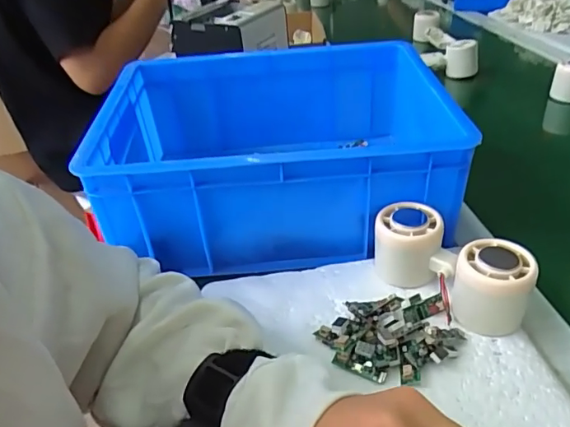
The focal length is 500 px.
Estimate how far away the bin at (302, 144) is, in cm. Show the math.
Endpoints: (71, 170), (480, 137)
Real size ≈ 44.1 cm
Size in the image = √((480 - 71)² + (170 - 137)²) = 410 px
Distance from the camera = focal length · real size / size in the image = 500 · 44.1 / 410 = 53.8 cm
